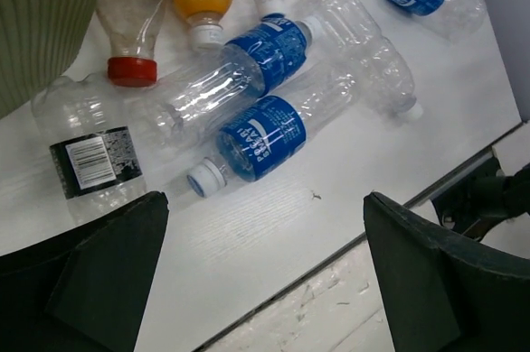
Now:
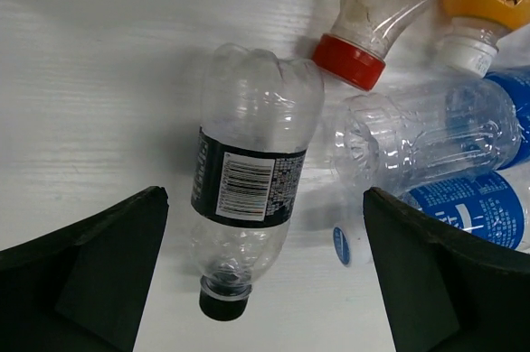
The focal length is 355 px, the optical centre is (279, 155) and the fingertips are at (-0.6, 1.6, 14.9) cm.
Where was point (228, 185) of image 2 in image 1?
[79, 166]
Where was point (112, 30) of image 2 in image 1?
out of view
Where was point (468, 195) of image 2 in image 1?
[254, 113]
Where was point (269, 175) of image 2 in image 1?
[102, 147]
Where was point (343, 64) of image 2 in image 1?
[127, 70]
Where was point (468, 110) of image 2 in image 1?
[222, 66]
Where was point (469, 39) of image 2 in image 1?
[199, 26]
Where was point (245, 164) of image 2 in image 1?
[82, 146]
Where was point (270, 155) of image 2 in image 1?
[96, 134]
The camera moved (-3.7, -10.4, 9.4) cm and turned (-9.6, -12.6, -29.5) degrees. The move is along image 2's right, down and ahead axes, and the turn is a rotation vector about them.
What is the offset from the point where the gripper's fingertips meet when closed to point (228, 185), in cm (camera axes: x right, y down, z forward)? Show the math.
In image 1: (79, 166)
Lens distortion: small
Corrected for the turn = (79, 166) rotated by (9.6, 12.6, 29.5) degrees = (198, 35)
Parallax in y = 35 - 185 = -150 px
Pixels from centre = 35 - 155 = -120 px
Depth = (focal length × move down - pixels from centre × move ahead) / parallax = (355 × (-10.4) - (-120) × 9.4) / (-150) = (-3692 - (-1128)) / (-150) = -2564 / (-150) = 17.1 cm
Right of the camera = (x - centre x) × depth / focal length = (228 - 279) × 17.1 / 355 = -2.5 cm
Down from the camera = (y - centre y) × depth / focal length = (185 - 155) × 17.1 / 355 = 1.4 cm
Offset = (right, down, depth) - fingertips = (-2.5, 1.4, 17.1) - (-0.6, 1.6, 14.9) = (-1.9, -0.2, 2.2) cm
Would the fingertips close on that exact spot? maybe
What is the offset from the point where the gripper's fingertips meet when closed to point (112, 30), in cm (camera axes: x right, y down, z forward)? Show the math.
In image 1: out of view, so can't triangulate
Estimated depth ≈ 18.5 cm
Right of the camera = (x - centre x) × depth / focal length = (112 - 279) × 18.5 / 355 = -8.7 cm
Down from the camera = (y - centre y) × depth / focal length = (30 - 155) × 18.5 / 355 = -6.5 cm
Offset = (right, down, depth) - fingertips = (-8.7, -6.5, 18.5) - (-0.6, 1.6, 14.9) = (-8.1, -8.1, 3.6) cm
Would the fingertips close on that exact spot? no
